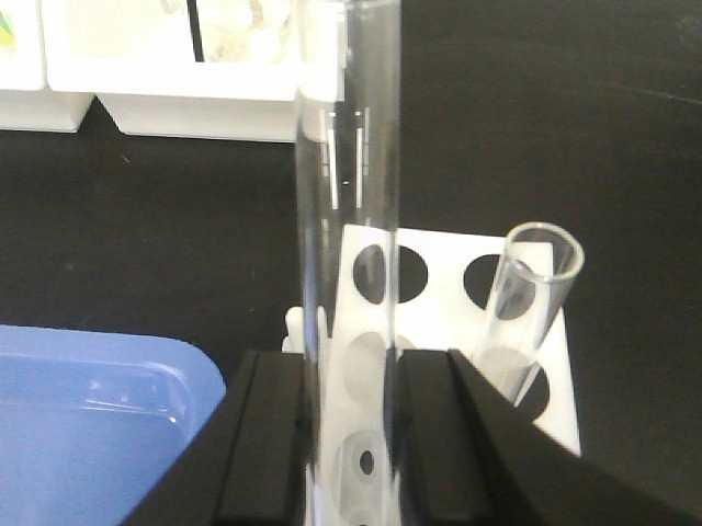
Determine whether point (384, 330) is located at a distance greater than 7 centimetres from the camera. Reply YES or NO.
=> YES.
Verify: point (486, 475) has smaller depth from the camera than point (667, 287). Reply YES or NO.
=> YES.
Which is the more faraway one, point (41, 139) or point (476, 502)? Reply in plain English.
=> I'd go with point (41, 139).
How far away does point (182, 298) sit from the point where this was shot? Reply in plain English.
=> The depth is 28.5 centimetres.
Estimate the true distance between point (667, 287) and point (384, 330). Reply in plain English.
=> Just about 23.3 centimetres.
